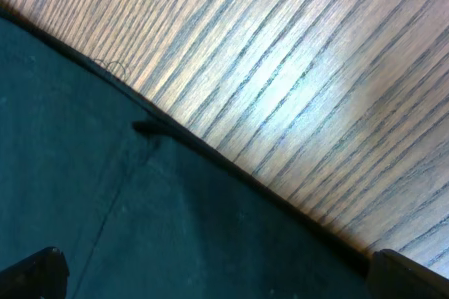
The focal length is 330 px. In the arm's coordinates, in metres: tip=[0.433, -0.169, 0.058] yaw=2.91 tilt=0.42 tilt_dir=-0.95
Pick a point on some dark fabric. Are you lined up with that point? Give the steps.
Dark fabric: pixel (34, 172)
Where the gripper would land: (260, 200)
Offset right in the image ≈ -0.142 m
Offset up in the image ≈ 0.001 m
Image right, in the arm's axes = (cos(yaw), sin(yaw)) = (cos(2.91), sin(2.91)) = (-0.973, 0.230)
Image up, in the arm's axes = (-sin(yaw), cos(yaw)) = (-0.230, -0.973)
Move = offset right × image right + offset up × image up = -0.142 × (-0.973, 0.230) + 0.001 × (-0.230, -0.973) = (0.138, -0.034) m
New position = tip + move = (0.433, -0.169) + (0.138, -0.034) = (0.571, -0.203) m
Length of the move = √(0.138² + (-0.034)²) = 0.142 m
Lined up (within 0.02 m)? 0.142 ≥ 0.02, so no
